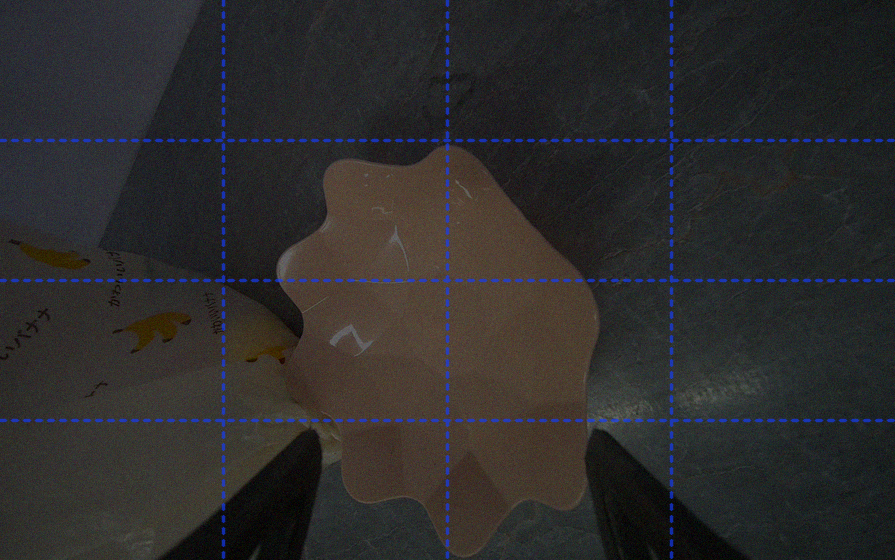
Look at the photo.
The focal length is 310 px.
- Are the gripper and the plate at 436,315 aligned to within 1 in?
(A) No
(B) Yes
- A
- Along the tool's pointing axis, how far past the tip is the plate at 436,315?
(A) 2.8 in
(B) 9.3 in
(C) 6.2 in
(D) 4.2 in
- C
